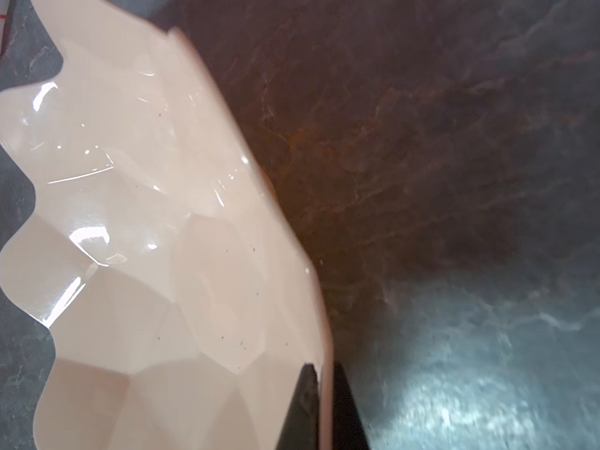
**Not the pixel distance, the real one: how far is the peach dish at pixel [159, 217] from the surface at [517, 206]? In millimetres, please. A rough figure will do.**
About 169 millimeters.

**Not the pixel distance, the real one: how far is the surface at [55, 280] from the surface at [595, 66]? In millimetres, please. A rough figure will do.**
About 287 millimeters.

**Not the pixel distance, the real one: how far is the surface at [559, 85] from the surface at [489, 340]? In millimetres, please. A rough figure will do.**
About 89 millimeters.

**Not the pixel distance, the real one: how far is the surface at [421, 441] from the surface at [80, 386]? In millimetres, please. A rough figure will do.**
About 197 millimeters.

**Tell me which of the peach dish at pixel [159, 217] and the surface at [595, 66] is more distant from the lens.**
The peach dish at pixel [159, 217].

